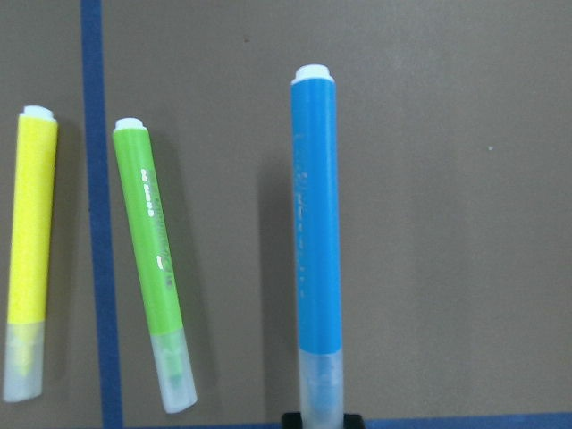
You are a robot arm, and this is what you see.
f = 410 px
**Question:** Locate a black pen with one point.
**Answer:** There isn't a black pen in this view.

